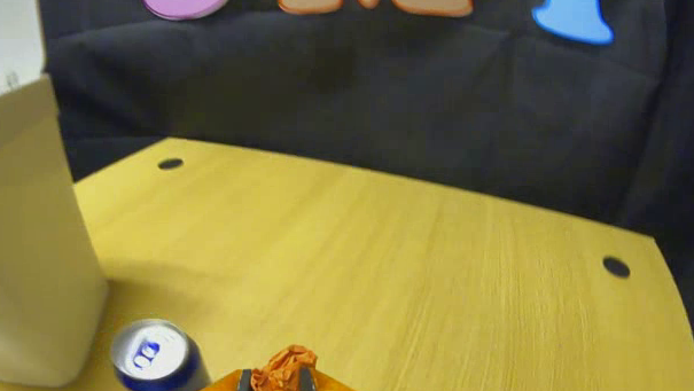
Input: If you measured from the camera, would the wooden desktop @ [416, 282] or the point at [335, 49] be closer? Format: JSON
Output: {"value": "wooden desktop @ [416, 282]"}
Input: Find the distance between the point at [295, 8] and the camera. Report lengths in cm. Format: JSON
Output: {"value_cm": 66.6}
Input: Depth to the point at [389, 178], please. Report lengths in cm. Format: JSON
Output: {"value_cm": 70.1}
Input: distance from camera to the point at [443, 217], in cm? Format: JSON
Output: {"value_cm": 57.7}
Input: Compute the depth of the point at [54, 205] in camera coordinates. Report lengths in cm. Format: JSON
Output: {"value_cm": 24.6}
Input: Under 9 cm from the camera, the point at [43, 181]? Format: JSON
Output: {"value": false}
